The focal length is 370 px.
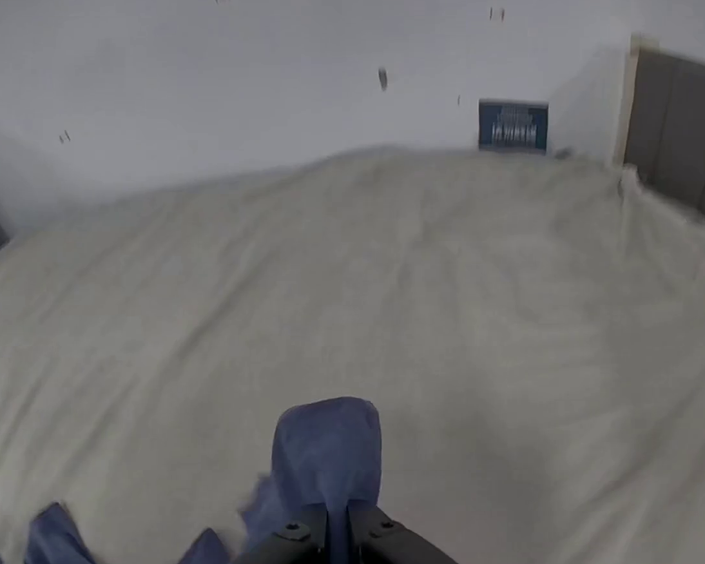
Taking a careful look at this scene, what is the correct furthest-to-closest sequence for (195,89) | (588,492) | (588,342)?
(195,89) > (588,342) > (588,492)

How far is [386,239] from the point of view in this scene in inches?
19.75

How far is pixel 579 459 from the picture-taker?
22.5cm

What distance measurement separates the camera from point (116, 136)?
0.90 meters

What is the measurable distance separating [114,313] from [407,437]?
44.7cm

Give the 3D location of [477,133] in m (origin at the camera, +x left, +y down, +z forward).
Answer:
(-0.308, -0.381, 0.848)

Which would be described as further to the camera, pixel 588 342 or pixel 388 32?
pixel 388 32

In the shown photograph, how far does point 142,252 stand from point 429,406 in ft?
1.89

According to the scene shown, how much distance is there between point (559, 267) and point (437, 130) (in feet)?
1.89

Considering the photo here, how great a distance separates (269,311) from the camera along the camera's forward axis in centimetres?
41.2

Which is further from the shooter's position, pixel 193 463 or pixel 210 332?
pixel 210 332

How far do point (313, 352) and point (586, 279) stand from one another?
330mm

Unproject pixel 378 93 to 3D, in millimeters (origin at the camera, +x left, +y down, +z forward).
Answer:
(-64, -458, 821)

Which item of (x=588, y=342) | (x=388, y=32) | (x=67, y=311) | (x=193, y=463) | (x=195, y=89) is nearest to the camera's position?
(x=193, y=463)

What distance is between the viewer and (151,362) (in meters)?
0.37

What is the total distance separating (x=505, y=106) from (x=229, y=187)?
685 millimetres

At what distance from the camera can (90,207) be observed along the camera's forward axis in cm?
104.5

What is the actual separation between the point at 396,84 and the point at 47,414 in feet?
3.01

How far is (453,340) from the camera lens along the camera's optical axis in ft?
1.13

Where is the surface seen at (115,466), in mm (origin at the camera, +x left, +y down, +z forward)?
(228, 166, 268)

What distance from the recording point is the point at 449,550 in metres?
0.20

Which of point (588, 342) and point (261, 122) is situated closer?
point (588, 342)

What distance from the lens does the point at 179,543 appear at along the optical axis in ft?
0.70
